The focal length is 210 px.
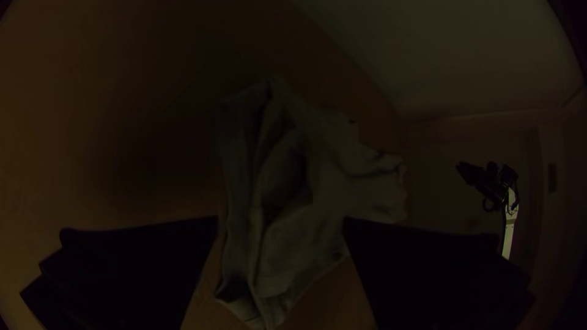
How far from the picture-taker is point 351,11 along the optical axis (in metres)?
0.30

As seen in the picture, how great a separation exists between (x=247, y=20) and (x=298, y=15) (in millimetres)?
135

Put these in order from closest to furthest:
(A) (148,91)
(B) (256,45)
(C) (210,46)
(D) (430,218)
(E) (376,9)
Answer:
1. (A) (148,91)
2. (C) (210,46)
3. (B) (256,45)
4. (E) (376,9)
5. (D) (430,218)

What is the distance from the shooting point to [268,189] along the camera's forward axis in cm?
19.1

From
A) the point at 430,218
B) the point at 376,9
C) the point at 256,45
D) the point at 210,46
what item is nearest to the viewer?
the point at 210,46

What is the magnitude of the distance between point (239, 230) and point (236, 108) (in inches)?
4.19

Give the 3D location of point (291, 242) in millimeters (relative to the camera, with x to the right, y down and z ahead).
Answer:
(11, 75, 203)

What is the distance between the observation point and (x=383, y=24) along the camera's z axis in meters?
0.32

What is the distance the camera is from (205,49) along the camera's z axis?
0.538ft

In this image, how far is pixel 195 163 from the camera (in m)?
0.15

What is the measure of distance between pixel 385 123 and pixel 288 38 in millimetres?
451

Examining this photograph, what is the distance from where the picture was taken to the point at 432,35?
0.32 meters

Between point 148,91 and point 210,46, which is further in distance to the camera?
point 210,46

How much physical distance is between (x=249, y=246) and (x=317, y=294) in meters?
0.14

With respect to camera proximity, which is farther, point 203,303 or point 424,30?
point 424,30

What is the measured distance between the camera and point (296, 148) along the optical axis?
0.20 metres

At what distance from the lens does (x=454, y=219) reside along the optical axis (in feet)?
2.21

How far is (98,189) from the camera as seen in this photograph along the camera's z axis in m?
0.10

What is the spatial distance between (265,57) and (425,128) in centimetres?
114.5

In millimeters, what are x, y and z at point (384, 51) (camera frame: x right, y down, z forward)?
(259, -288, 420)

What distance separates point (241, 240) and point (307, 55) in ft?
0.89

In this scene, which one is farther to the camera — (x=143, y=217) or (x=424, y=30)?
(x=424, y=30)

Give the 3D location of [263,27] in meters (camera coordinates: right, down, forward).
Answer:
(-0.021, -0.176, 0.224)
